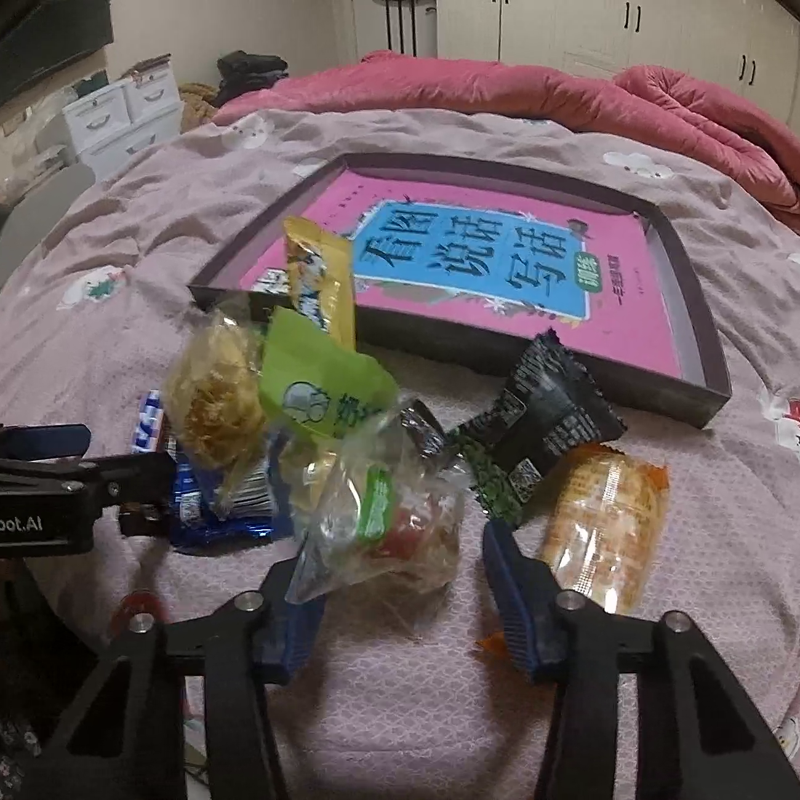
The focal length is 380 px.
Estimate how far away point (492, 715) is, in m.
0.096
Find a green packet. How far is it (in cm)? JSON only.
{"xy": [314, 384], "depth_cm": 11.7}
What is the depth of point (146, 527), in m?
0.139
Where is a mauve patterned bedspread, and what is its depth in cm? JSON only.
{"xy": [362, 712], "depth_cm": 10.1}
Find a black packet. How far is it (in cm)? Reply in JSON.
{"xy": [550, 409], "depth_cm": 12.9}
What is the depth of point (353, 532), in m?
0.091
